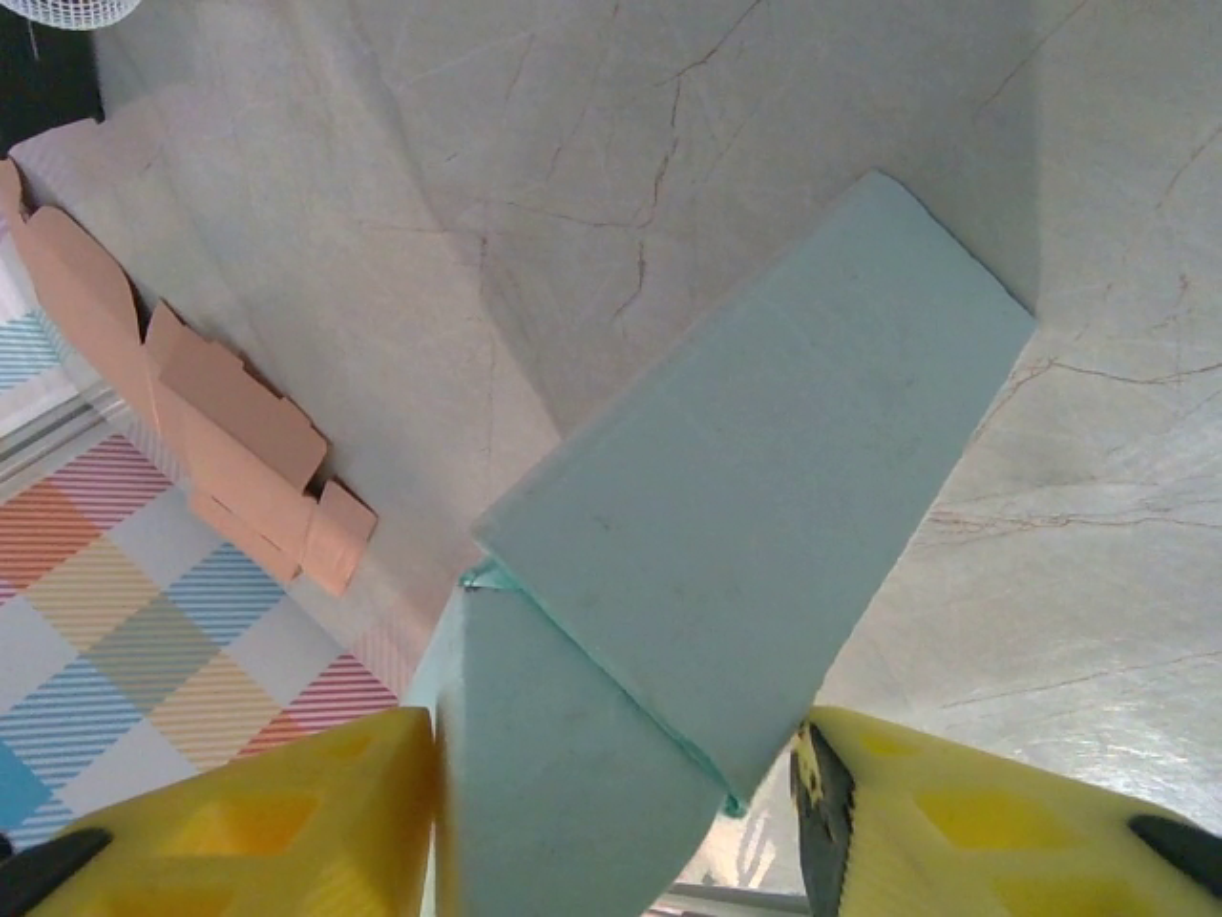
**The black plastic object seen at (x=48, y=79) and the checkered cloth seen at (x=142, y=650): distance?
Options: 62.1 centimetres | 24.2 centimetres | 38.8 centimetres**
62.1 centimetres

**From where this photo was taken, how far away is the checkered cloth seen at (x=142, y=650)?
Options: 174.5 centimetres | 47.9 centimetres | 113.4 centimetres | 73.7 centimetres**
73.7 centimetres

